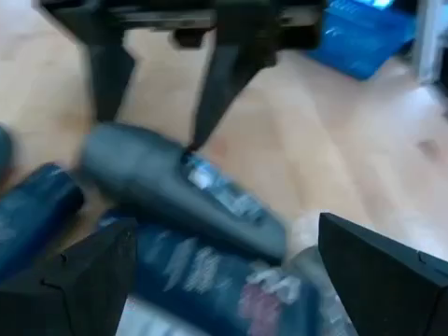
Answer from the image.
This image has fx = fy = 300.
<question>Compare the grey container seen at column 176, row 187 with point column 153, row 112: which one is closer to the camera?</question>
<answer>the grey container seen at column 176, row 187</answer>
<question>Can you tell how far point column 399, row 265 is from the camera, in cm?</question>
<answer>7.2 cm</answer>
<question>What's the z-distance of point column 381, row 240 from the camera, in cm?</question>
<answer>8.5 cm</answer>
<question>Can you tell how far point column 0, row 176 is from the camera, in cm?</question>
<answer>14.0 cm</answer>
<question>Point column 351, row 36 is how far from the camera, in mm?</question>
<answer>364 mm</answer>
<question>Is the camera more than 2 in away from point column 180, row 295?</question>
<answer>yes</answer>
